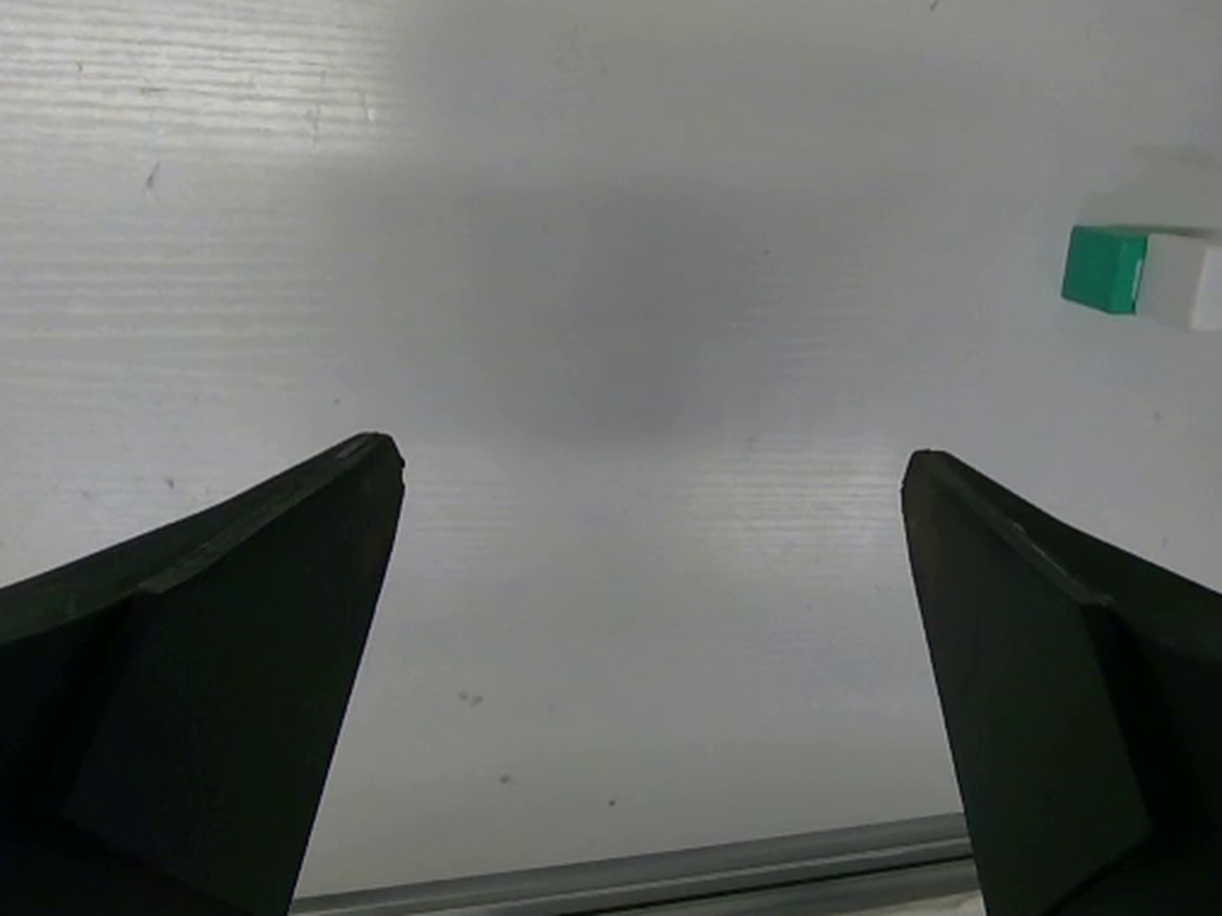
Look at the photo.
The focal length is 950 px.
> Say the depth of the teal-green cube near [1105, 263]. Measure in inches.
It's about 14.0 in away.
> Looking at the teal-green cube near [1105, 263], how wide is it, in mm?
Roughly 30 mm.
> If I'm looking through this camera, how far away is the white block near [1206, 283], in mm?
Depth: 323 mm.
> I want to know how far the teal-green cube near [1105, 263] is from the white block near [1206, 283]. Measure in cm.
4.0 cm
